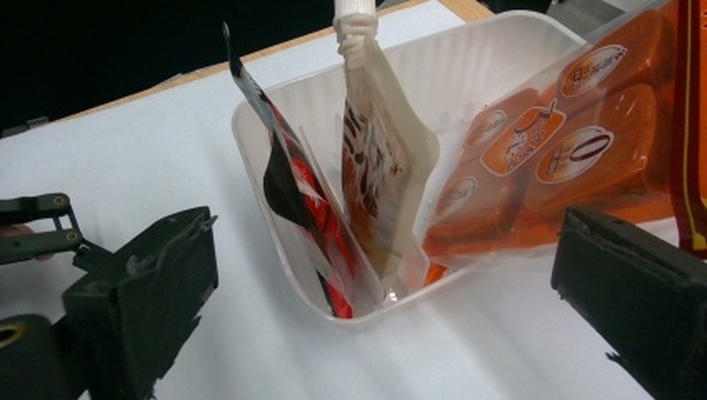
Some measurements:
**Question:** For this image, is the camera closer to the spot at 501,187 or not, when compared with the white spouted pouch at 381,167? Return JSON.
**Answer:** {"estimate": false}

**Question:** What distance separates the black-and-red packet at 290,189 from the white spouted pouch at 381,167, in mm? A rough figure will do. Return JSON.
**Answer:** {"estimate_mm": 39}

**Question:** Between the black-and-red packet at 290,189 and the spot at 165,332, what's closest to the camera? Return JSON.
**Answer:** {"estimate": "spot at 165,332"}

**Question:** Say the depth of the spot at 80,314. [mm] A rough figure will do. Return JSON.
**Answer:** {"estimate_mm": 55}

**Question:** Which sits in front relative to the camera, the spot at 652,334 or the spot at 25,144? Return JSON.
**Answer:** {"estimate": "spot at 652,334"}

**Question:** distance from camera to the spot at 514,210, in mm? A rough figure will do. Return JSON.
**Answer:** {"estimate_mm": 192}

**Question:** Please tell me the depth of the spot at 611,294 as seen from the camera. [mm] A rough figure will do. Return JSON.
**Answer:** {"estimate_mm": 74}

